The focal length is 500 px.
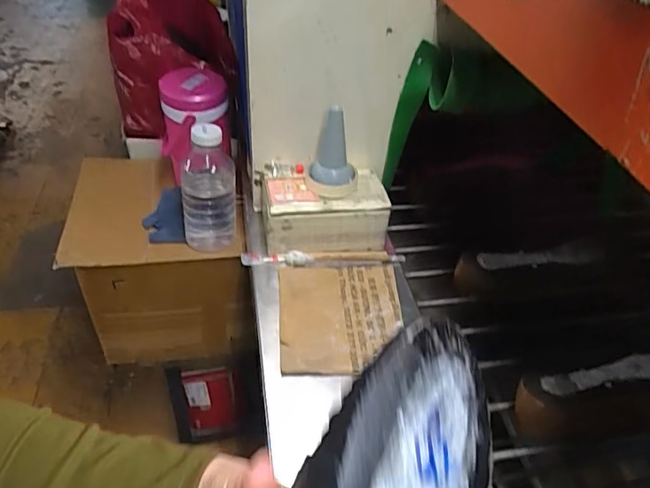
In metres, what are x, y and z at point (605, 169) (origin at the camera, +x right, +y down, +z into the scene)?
(0.618, -0.165, 1.084)

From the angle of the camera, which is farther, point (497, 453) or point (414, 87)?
point (414, 87)

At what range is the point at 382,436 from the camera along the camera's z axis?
222 mm

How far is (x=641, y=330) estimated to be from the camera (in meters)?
0.82

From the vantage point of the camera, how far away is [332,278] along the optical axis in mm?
775

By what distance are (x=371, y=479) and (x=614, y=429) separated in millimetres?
586

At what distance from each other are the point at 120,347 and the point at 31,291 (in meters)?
0.94

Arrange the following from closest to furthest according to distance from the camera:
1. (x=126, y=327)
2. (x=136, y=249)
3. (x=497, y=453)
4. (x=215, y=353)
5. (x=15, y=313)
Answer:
(x=497, y=453) < (x=136, y=249) < (x=126, y=327) < (x=215, y=353) < (x=15, y=313)

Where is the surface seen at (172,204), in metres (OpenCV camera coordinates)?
(-0.289, -0.075, 0.957)

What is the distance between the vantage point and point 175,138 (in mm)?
961

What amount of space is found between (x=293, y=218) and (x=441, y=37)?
34.6 cm

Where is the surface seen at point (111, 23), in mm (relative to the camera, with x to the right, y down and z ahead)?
(-476, -491, 1129)

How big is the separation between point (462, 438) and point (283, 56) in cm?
76.9

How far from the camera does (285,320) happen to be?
2.323 feet

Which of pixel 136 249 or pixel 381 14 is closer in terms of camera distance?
pixel 381 14

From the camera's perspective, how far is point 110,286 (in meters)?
0.94

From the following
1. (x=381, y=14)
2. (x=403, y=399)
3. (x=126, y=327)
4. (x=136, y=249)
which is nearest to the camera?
(x=403, y=399)

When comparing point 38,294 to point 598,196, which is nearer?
point 598,196

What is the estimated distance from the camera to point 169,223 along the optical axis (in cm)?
96.9

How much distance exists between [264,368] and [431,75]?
50.3 centimetres

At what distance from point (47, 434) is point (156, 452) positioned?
0.07 m

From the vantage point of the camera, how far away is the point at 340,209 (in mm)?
783

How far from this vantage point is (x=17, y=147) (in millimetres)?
2517
